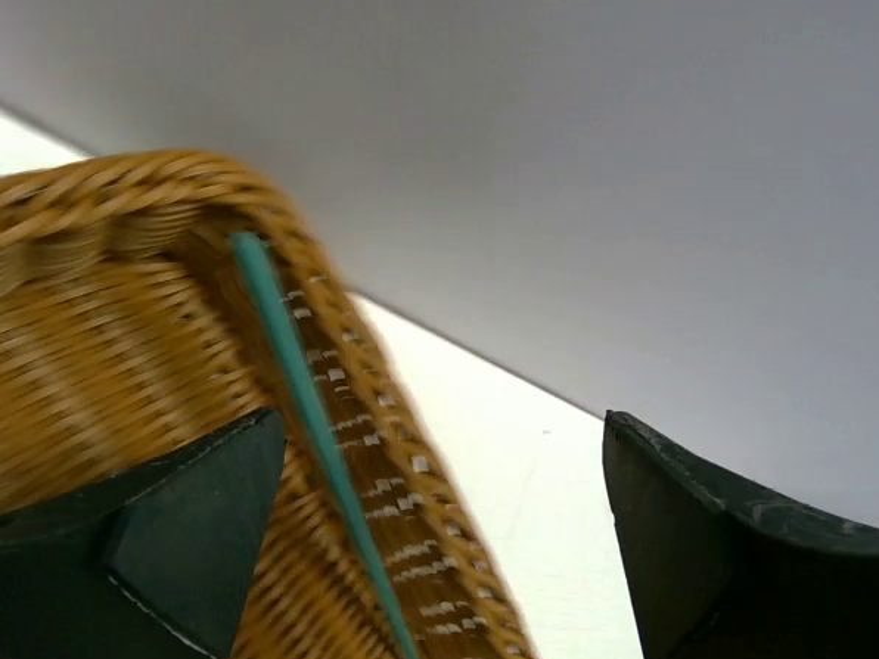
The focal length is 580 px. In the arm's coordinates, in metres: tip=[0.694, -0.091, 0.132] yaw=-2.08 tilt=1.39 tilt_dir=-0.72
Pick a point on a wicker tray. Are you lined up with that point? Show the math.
Wicker tray: pixel (136, 350)
Where the gripper would land, going straight down: (233, 473)
Gap right in the image ≈ -0.043 m
Gap up in the image ≈ 0.036 m
Image right, in the arm's axes = (cos(yaw), sin(yaw)) = (cos(-2.08), sin(-2.08)) = (-0.487, -0.873)
Image up, in the arm's axes = (-sin(yaw), cos(yaw)) = (0.873, -0.487)
Move = gap right * image right + gap up * image up = -0.043 * (-0.487, -0.873) + 0.036 * (0.873, -0.487) = (0.052, 0.020) m
Target = tip + move = (0.694, -0.091) + (0.052, 0.020) = (0.746, -0.071) m
Length of the move = sqrt(0.052^2 + 0.020^2) = 0.056 m
Lined up (within 0.02 m)? 0.056 >= 0.02, so no
